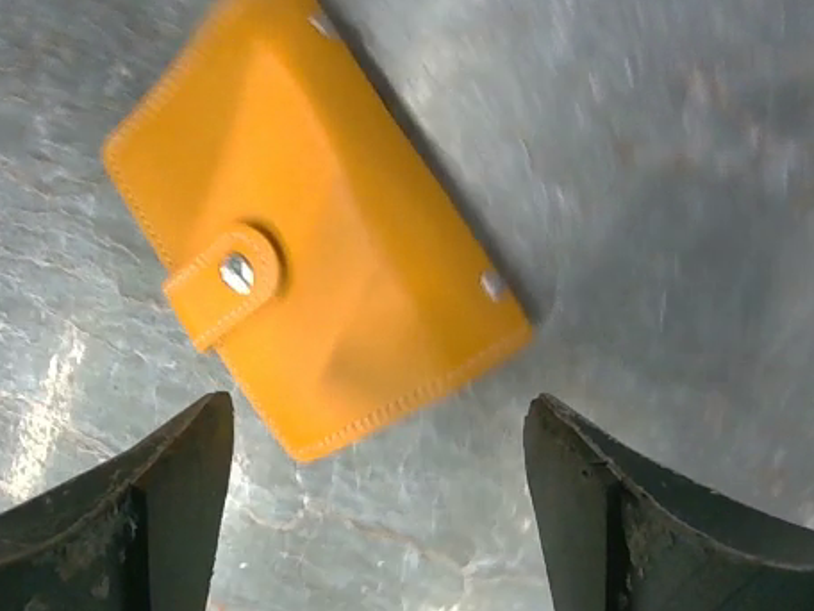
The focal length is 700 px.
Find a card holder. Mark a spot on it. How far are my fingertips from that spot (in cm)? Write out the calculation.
Where the fingertips would meet: pixel (376, 410), depth: about 14.9 cm
Card holder: pixel (323, 261), depth: about 16.8 cm
Forward = object depth - fingertip depth = 16.8 - 14.9 = 1.9 cm
Right of the fingertips: about -1.3 cm
Down from the fingertips: about -3.3 cm
Distance = sqrt(forward^2 + right^2 + down^2) = sqrt(1.9^2 + (-1.3)^2 + (-3.3)^2) = 4.0 cm
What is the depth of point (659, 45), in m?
0.148
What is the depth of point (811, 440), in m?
0.157
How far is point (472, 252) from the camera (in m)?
0.165
